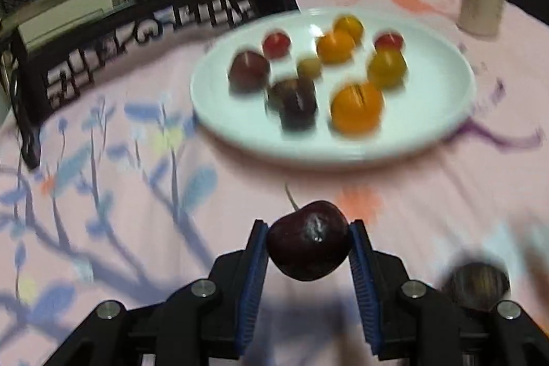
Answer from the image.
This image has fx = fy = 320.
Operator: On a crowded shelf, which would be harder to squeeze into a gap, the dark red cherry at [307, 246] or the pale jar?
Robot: the pale jar
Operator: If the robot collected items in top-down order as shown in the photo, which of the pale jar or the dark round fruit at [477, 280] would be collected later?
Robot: the dark round fruit
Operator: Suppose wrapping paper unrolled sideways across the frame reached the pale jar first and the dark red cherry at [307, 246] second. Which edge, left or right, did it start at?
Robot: right
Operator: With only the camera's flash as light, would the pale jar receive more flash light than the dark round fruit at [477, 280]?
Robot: no
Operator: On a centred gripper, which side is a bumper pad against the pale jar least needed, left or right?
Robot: left
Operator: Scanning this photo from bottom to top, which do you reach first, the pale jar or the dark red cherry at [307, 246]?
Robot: the dark red cherry
